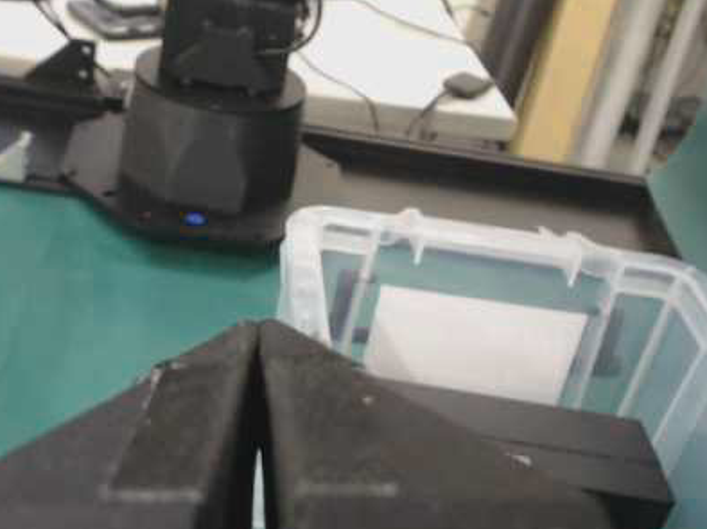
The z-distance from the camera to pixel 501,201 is 0.960 m.
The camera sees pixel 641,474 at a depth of 0.508 m.
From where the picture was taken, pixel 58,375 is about 0.610 m away.
